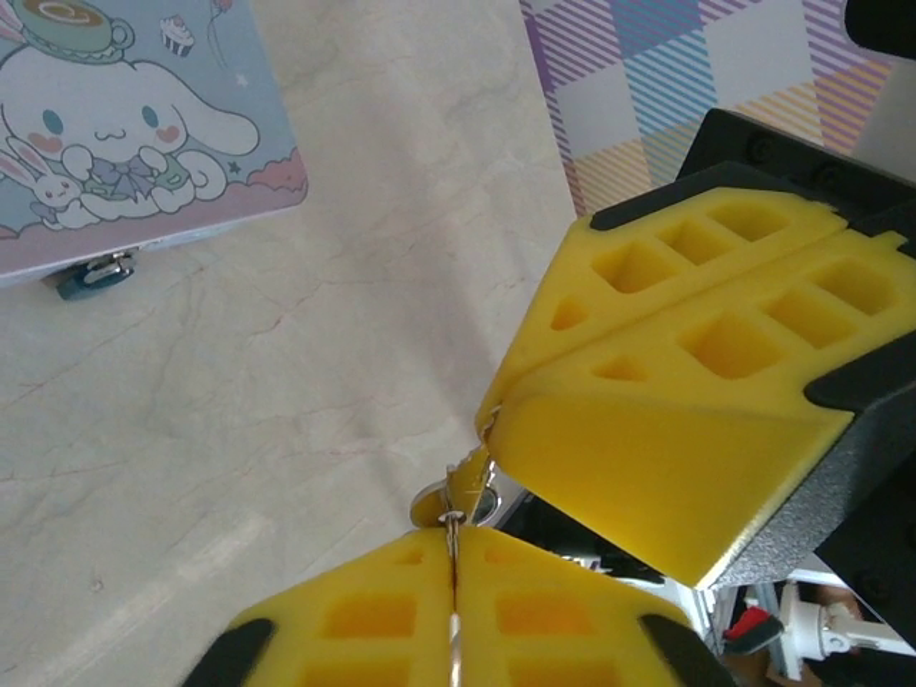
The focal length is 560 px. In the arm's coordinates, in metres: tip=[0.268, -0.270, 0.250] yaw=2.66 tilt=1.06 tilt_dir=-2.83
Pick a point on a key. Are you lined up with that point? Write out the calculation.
Key: at (473, 477)
Spot straight below the gripper: (454, 557)
Offset right in the picture ≈ -0.005 m (as if seen from straight overhead; perspective puts the point's pixel right of the landing spot)
Offset up in the picture ≈ 0.013 m
Picture right, in the arm's axes = (cos(yaw), sin(yaw)) = (cos(2.66), sin(2.66)) = (-0.886, 0.463)
Picture up, in the arm's axes = (-sin(yaw), cos(yaw)) = (-0.463, -0.886)
Move = offset right * picture right + offset up * picture up = -0.005 * (-0.886, 0.463) + 0.013 * (-0.463, -0.886) = (-0.002, -0.014) m
Target = tip + move = (0.268, -0.270) + (-0.002, -0.014) = (0.266, -0.284) m
Distance to move = sqrt((-0.002)^2 + (-0.014)^2) = 0.014 m
Lined up (within 0.02 m)? 0.014 < 0.02, so yes
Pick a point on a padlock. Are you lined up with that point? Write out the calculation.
Padlock: at (95, 274)
Spot straight below the gripper: (454, 557)
Offset right in the picture ≈ 0.003 m
Offset up in the picture ≈ 0.095 m
Picture right, in the arm's axes = (cos(yaw), sin(yaw)) = (cos(2.66), sin(2.66)) = (-0.886, 0.463)
Picture up, in the arm's axes = (-sin(yaw), cos(yaw)) = (-0.463, -0.886)
Move = offset right * picture right + offset up * picture up = 0.003 * (-0.886, 0.463) + 0.095 * (-0.463, -0.886) = (-0.047, -0.083) m
Target = tip + move = (0.268, -0.270) + (-0.047, -0.083) = (0.221, -0.353) m
Distance to move = sqrt((-0.047)^2 + (-0.083)^2) = 0.095 m
Lined up (within 0.02 m)? 0.095 >= 0.02, so no
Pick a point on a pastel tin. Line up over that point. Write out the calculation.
Pastel tin: at (130, 116)
Spot straight below the gripper: (454, 557)
Offset right in the picture ≈ -0.005 m
Offset up in the picture ≈ 0.146 m
Picture right, in the arm's axes = (cos(yaw), sin(yaw)) = (cos(2.66), sin(2.66)) = (-0.886, 0.463)
Picture up, in the arm's axes = (-sin(yaw), cos(yaw)) = (-0.463, -0.886)
Move = offset right * picture right + offset up * picture up = -0.005 * (-0.886, 0.463) + 0.146 * (-0.463, -0.886) = (-0.063, -0.132) m
Target = tip + move = (0.268, -0.270) + (-0.063, -0.132) = (0.205, -0.402) m
Distance to move = sqrt((-0.063)^2 + (-0.132)^2) = 0.146 m
Lined up before the move (within 0.02 m)? 0.146 >= 0.02, so no
